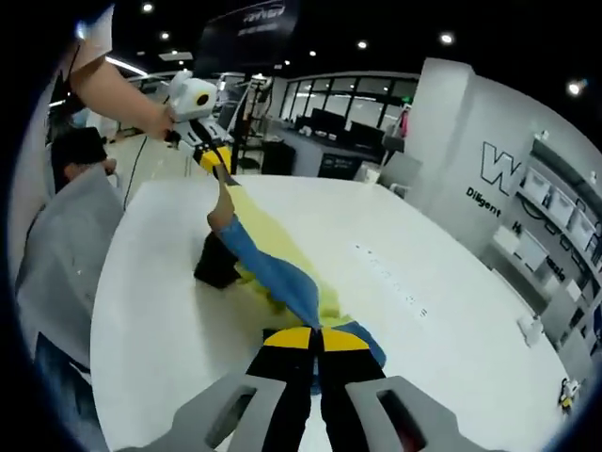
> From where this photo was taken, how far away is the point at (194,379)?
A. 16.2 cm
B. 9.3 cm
A
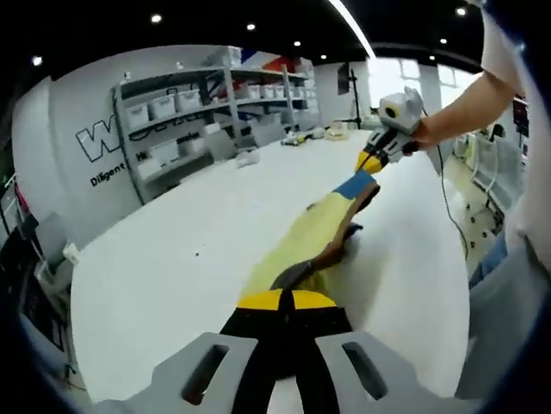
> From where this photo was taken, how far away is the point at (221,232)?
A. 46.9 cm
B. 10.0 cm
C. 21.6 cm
A
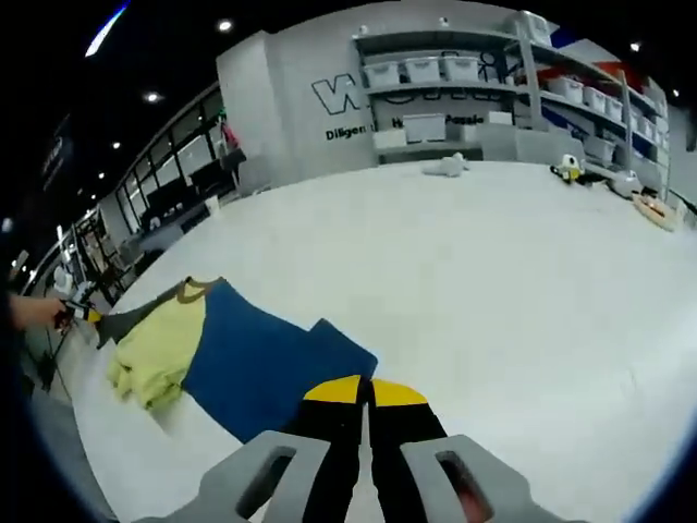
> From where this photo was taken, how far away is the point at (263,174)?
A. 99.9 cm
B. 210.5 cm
B
